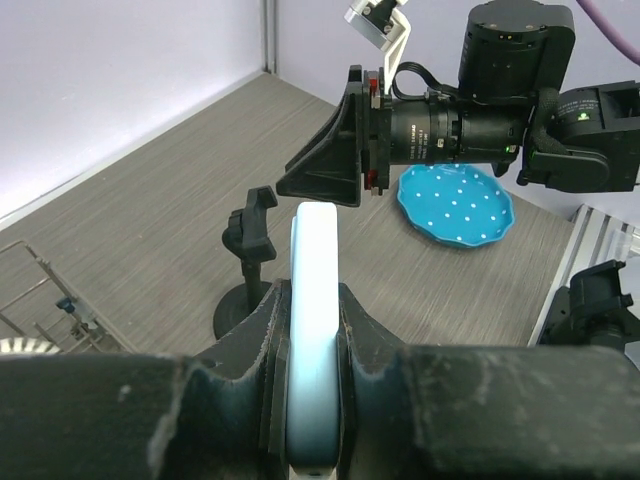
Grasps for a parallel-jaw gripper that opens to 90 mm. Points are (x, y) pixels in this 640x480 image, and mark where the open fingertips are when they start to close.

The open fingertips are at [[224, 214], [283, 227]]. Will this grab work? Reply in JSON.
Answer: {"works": true}

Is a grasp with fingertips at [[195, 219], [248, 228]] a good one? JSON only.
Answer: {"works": false, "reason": "finger_hits_object"}

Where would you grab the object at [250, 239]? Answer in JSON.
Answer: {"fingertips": [[213, 232], [278, 233]]}

